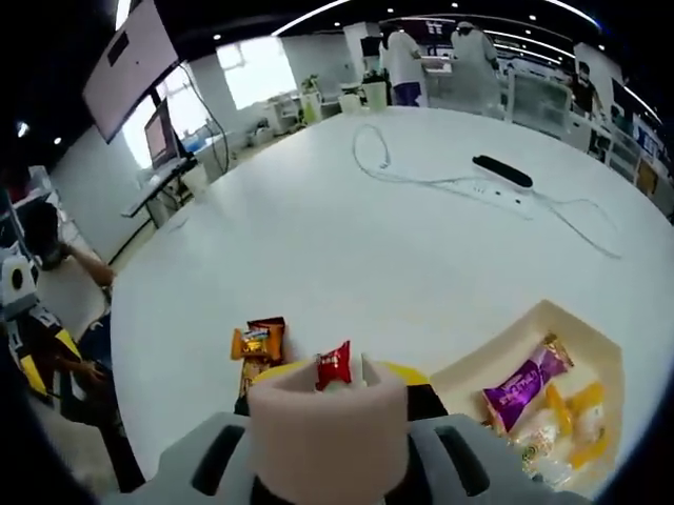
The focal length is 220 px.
Q1. Is the spot at pixel (217, 374) nearer than 3.4 inches to the camera or not? Reply YES or NO.
A1. NO

Q2. depth from camera for the small red snack packet at pixel (334, 365)
A2. 5.5 inches

Q3. I need to know: is the round table at pixel (348, 242) nearer the camera than the spot at pixel (480, 270) is? Reply YES or NO.
A3. NO

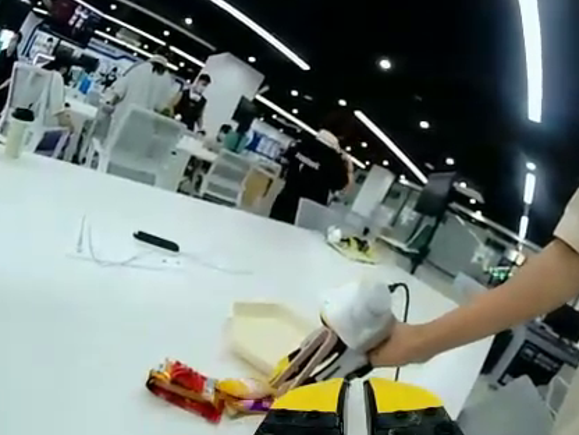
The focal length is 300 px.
Q4. Is the container at pixel (263, 322) nearer than 17 inches to the camera or not? Reply YES or NO.
A4. NO

Q5. depth from camera for the snacks at pixel (184, 384)
A5. 10.8 inches

Q6. I need to know: is the spot at pixel (422, 297) nearer the camera than the spot at pixel (443, 240) is? Reply YES or NO.
A6. YES

